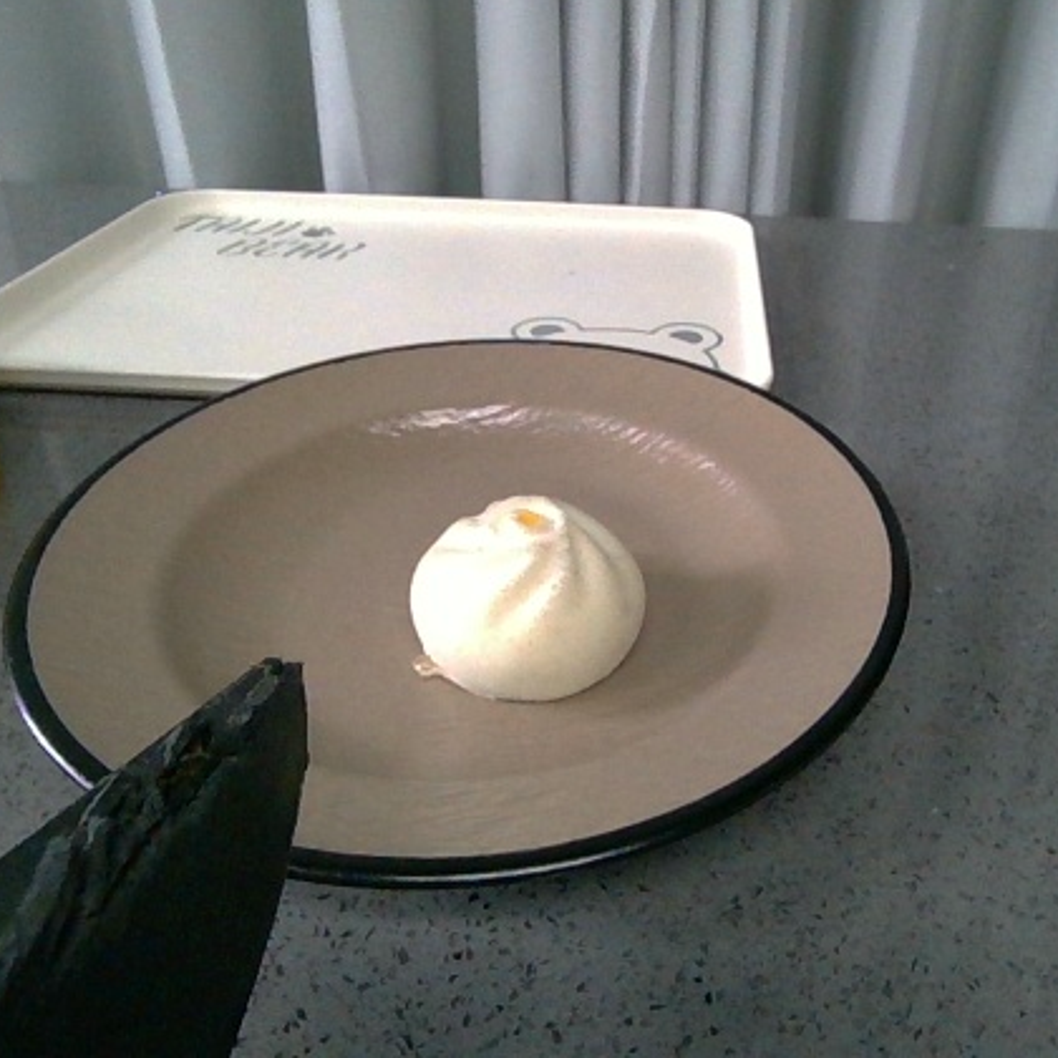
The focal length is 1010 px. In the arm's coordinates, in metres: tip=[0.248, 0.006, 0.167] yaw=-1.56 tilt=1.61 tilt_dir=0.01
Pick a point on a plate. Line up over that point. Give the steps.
Plate: pixel (185, 557)
Spot straight below the gripper: below the image
Error right in the image: about -0.126 m
Error up in the image: about 0.152 m
Image right, in the arm's axes = (cos(yaw), sin(yaw)) = (cos(-1.56), sin(-1.56)) = (0.011, -1.000)
Image up, in the arm's axes = (-sin(yaw), cos(yaw)) = (1.000, 0.011)
Move = error right * image right + error up * image up = -0.126 * (0.011, -1.000) + 0.152 * (1.000, 0.011) = (0.151, 0.128) m
Target = tip + move = (0.248, 0.006) + (0.151, 0.128) = (0.399, 0.134) m
Length of the move = sqrt(0.151^2 + 0.128^2) = 0.198 m
Lined up already (within 0.02 m)? 0.198 >= 0.02, so no
